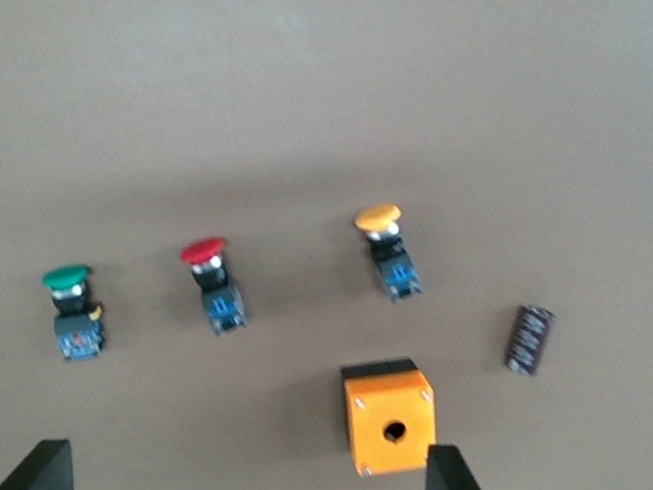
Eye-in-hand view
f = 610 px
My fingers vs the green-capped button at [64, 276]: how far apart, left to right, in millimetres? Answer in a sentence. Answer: Centering the tool tip on the green-capped button at [64, 276] calls for a sideways translation of 184 mm left.
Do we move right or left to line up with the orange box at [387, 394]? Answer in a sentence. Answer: The orange box lies to the gripper's right.
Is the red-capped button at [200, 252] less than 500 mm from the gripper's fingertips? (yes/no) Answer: yes
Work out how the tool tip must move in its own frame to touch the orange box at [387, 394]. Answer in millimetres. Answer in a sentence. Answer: The TCP reaches the orange box at [387, 394] after a tool-frame translation of 94 mm right, 116 mm down and 351 mm forward.
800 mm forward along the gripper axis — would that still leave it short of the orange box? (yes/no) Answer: no
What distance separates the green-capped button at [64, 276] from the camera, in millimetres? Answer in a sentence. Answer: Seen from the camera, the green-capped button at [64, 276] lies at a depth of 516 mm.
